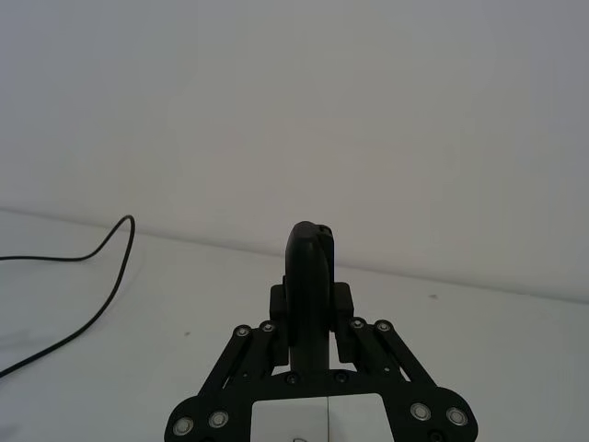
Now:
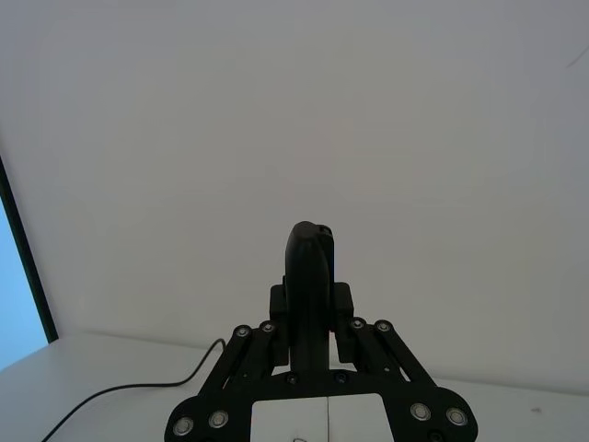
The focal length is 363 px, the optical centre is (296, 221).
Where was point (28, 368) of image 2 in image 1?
out of view
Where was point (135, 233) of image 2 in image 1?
[27, 85]
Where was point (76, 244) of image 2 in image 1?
out of view
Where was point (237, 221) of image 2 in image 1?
[158, 84]
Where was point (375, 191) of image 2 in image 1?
[316, 66]
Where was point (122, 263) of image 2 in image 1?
[11, 123]
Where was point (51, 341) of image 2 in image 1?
out of view
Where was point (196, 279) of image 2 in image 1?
[105, 150]
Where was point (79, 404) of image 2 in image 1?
out of view
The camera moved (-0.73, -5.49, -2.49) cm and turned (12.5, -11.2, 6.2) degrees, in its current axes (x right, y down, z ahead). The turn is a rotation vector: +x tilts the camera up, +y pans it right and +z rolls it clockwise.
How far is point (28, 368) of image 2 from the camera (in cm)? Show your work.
Match in image 1: out of view, so can't triangulate
Depth by eye ≈ 61.6 cm
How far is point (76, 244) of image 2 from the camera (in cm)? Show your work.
Match in image 1: out of view, so can't triangulate
Depth by eye ≈ 67.4 cm
